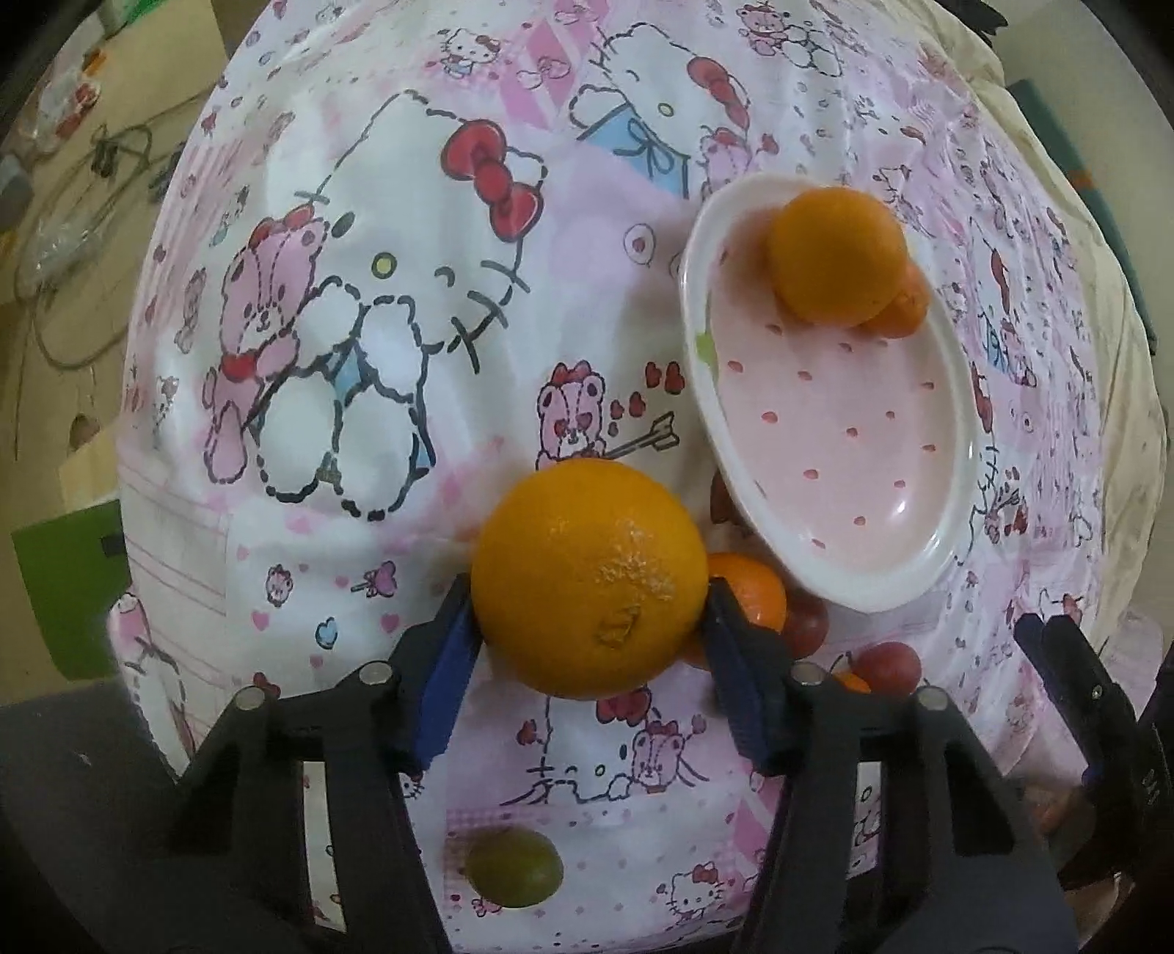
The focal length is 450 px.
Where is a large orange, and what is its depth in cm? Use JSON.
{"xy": [590, 577], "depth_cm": 9.2}
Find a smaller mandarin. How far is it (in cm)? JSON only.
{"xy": [757, 587], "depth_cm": 12.8}
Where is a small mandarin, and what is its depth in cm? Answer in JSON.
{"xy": [908, 309], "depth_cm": 17.0}
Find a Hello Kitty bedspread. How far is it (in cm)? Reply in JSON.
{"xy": [352, 309], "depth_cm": 10.6}
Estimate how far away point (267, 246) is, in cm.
9.8
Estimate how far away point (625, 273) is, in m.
0.145
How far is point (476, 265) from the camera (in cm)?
11.9
